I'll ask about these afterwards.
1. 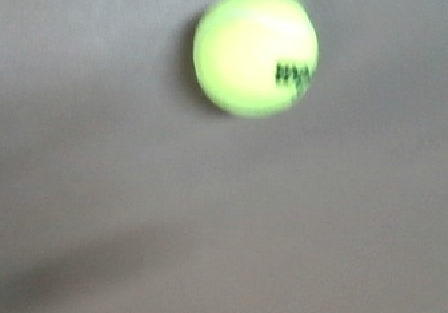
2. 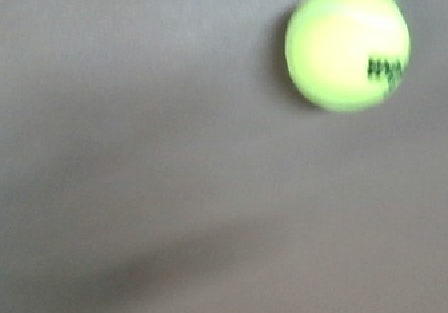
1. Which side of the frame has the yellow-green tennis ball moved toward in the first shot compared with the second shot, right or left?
left
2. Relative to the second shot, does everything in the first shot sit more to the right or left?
left
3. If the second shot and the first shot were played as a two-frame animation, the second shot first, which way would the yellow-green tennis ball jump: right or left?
left
